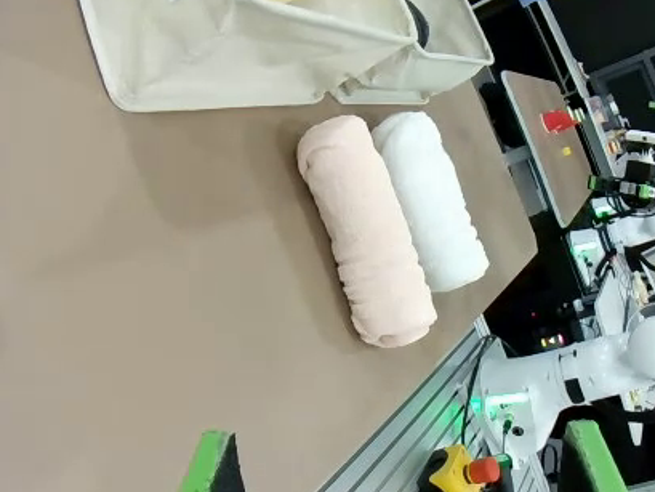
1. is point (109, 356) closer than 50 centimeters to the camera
Yes.
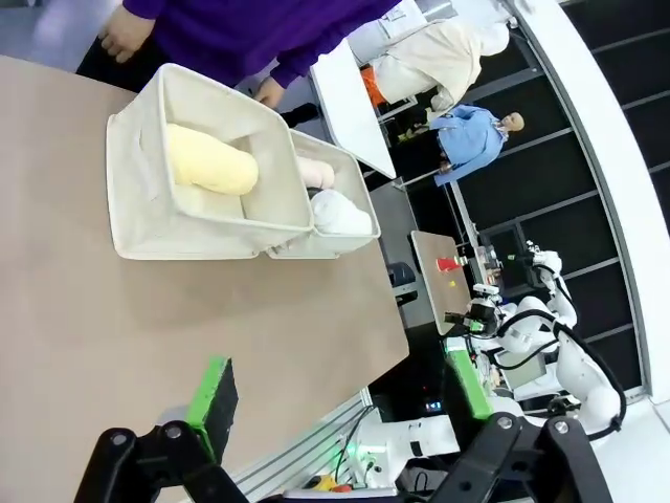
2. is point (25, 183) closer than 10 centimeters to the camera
No.
